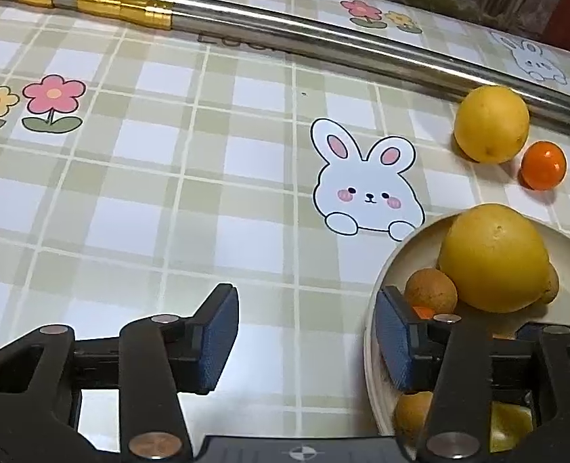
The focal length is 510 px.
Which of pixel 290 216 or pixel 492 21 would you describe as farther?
pixel 492 21

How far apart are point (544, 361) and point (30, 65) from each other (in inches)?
13.37

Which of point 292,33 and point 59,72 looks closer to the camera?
point 59,72

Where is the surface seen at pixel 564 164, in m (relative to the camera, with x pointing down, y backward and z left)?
(-0.045, -0.327, -0.204)

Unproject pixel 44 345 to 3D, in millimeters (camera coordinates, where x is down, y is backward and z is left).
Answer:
(22, -86, 45)

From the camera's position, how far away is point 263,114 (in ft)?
1.068

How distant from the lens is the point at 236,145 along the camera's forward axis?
303mm

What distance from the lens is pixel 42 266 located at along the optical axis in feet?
0.742

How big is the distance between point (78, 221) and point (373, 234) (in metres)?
0.162

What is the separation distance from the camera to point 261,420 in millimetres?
211

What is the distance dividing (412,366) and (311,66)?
0.305m

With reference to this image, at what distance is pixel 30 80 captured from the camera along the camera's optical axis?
0.293 m

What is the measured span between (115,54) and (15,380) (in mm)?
297

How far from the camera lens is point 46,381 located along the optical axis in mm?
73

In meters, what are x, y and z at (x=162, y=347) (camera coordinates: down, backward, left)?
(0.022, -0.092, 0.023)

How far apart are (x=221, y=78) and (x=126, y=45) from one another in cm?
7.7

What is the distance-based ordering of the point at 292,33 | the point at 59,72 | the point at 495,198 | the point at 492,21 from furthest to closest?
the point at 492,21
the point at 292,33
the point at 495,198
the point at 59,72

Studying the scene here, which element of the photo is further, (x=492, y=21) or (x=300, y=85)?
(x=492, y=21)

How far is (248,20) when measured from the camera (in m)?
0.350

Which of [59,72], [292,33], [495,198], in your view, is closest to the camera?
[59,72]

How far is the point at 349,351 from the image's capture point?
24.0cm

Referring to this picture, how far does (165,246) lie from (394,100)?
0.702 ft

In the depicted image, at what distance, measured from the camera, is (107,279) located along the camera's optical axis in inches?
9.14
